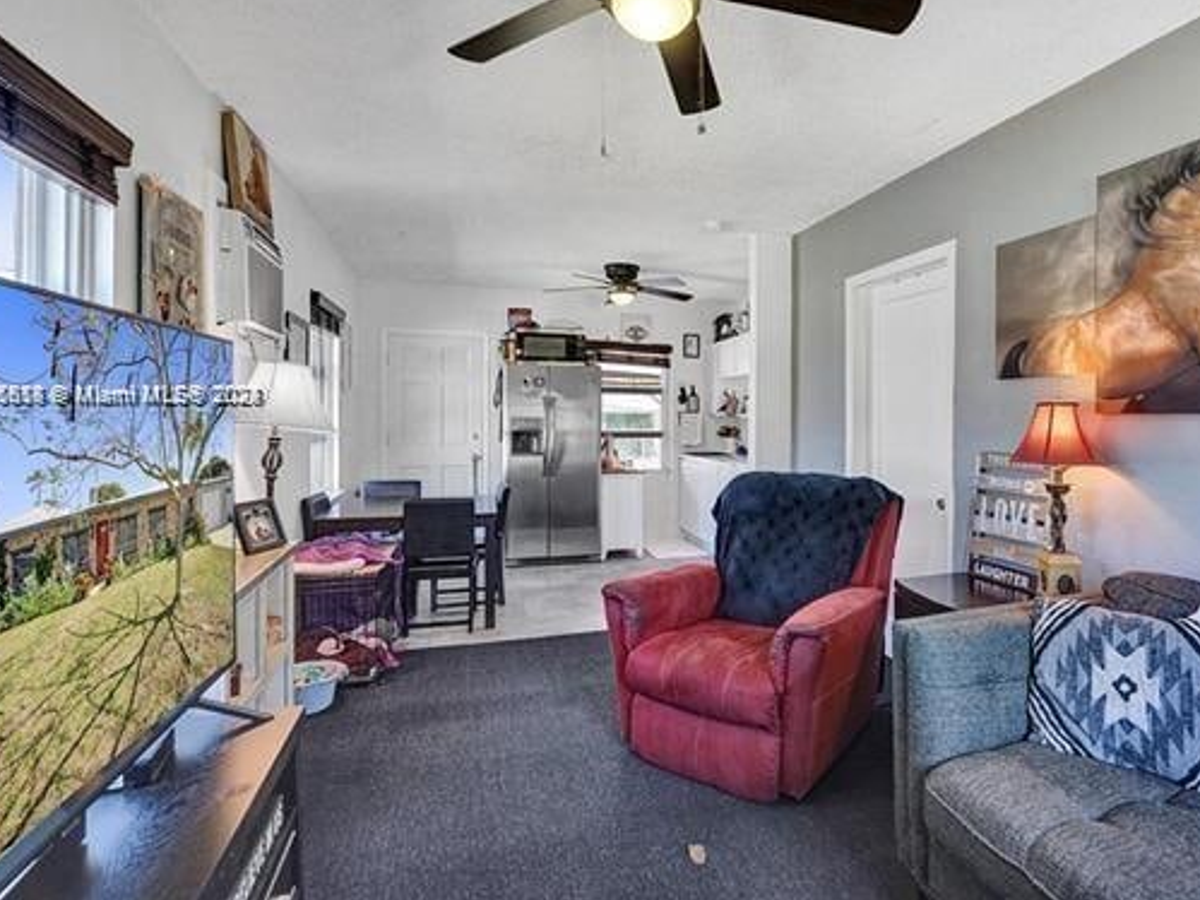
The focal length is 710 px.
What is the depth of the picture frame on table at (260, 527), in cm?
260.9
